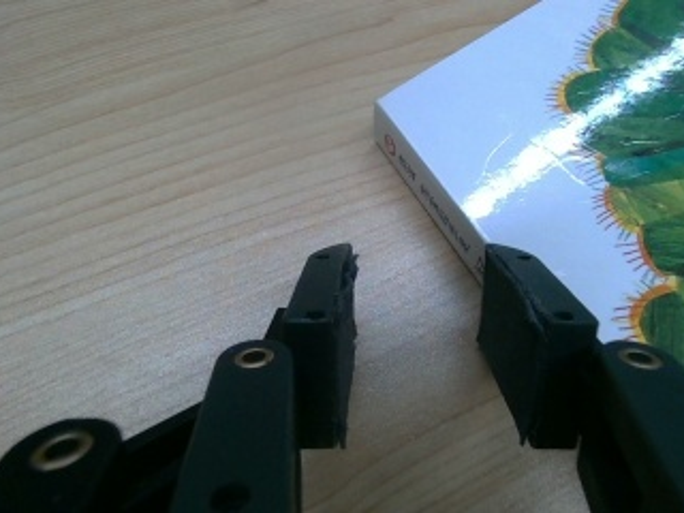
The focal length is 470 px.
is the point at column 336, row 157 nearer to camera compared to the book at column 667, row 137 No.
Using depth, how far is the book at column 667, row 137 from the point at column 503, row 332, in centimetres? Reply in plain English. My estimate is 6.3 centimetres.
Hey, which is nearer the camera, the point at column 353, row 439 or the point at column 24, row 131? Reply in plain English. I'd say the point at column 353, row 439.
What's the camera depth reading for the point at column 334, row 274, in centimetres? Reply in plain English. Roughly 8.5 centimetres.
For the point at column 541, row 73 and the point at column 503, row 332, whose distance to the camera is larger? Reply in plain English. the point at column 541, row 73
